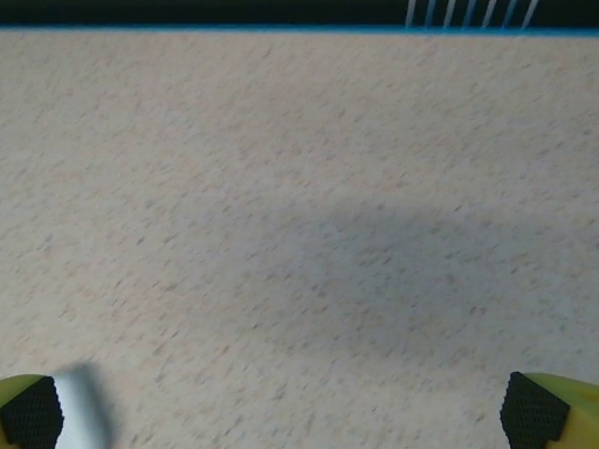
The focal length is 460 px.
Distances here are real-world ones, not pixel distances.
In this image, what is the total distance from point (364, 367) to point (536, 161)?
208 mm

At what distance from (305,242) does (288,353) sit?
0.261 feet

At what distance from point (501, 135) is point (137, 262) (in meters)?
0.29

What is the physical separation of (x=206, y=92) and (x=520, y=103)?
0.27 m

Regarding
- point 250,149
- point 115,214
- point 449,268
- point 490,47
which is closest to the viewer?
point 449,268

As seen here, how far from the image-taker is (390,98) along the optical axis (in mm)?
396

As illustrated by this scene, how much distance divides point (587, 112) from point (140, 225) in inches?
14.33

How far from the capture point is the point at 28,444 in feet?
0.26

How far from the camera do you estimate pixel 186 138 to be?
1.249 feet

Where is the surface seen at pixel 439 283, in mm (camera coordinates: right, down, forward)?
(90, 38, 302)

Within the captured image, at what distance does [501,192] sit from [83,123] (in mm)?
349

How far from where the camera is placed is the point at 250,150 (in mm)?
371

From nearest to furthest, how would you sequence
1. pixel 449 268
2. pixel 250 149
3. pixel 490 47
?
pixel 449 268, pixel 250 149, pixel 490 47

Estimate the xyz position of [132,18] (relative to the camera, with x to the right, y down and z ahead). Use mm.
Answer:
(-182, -225, 488)

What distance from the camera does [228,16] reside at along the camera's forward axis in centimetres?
47.8

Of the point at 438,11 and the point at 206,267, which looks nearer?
the point at 206,267

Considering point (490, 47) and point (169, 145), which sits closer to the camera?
point (169, 145)

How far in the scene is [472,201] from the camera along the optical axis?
0.34m

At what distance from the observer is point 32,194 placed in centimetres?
35.4

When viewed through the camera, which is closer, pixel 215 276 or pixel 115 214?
pixel 215 276

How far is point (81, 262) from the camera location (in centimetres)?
31.9

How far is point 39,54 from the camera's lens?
45.3 centimetres

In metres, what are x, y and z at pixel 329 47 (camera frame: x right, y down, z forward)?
(0.028, -0.168, 0.437)
